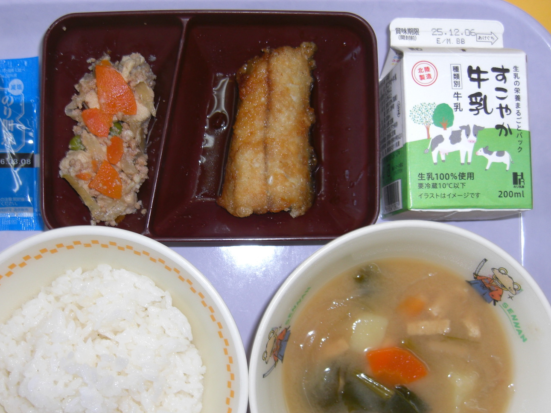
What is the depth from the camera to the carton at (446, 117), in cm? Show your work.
Opposite edges: (455, 19), (455, 218)
Actual size across the view ≈ 10.0 cm
Size in pixels = 218 − 19 = 199 px
Focal length ≈ 750 px
Distance from the camera = focal length × actual size ÷ size in pixels = 750 × 10.0 ÷ 199 = 37.7 cm
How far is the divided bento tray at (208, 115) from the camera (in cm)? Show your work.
Opposite edges: (40, 125), (377, 125)
Actual size across the view ≈ 17.5 cm
Size in pixels = 377 − 40 = 337 px
Distance from the camera = focal length × actual size ÷ size in pixels = 750 × 17.5 ÷ 337 = 38.9 cm
